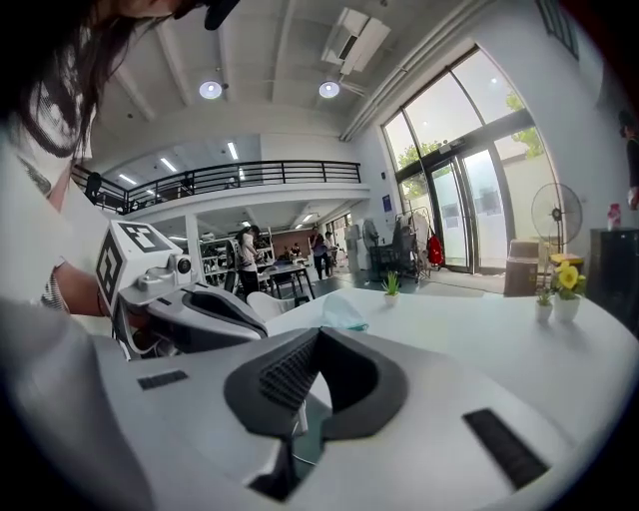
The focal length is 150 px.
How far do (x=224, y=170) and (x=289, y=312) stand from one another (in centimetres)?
452.6

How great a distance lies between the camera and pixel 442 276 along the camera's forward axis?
8.185 feet

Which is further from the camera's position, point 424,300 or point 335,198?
point 335,198

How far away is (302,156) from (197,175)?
3.040m

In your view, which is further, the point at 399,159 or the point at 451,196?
the point at 399,159

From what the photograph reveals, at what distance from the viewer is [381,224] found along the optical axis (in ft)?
13.514

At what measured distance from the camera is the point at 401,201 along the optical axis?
11.829ft

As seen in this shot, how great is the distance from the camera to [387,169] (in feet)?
11.497

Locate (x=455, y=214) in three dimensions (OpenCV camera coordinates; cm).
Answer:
(281.9, -78.5, 243.8)

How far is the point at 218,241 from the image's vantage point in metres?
3.444

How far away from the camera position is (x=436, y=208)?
2.797 m

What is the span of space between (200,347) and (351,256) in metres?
4.855

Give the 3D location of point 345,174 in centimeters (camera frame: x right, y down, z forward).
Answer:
(84.3, -248.4, 445.1)

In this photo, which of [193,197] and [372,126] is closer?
[193,197]

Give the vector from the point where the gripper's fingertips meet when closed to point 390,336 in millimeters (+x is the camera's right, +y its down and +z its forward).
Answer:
(209, 188, 265)

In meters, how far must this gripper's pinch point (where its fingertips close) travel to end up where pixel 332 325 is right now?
0.385

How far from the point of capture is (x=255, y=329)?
0.373 ft

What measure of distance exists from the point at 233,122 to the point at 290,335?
5.219 meters

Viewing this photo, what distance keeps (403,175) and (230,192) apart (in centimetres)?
441.6

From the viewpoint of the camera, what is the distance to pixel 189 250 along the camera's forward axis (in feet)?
9.995

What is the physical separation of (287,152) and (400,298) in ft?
15.272

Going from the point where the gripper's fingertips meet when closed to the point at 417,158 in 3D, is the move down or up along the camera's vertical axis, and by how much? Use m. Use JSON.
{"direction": "up", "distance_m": 2.304}

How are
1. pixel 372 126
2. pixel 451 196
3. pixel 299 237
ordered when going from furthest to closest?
pixel 299 237 → pixel 372 126 → pixel 451 196

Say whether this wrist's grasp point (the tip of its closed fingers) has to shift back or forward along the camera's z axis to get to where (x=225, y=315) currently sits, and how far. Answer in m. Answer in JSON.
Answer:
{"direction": "forward", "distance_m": 0.033}

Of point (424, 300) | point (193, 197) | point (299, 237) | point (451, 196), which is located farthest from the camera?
point (299, 237)

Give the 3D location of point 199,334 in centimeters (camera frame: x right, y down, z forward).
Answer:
(-9.1, 6.3, 8.7)

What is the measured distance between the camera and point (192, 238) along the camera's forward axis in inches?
120.63
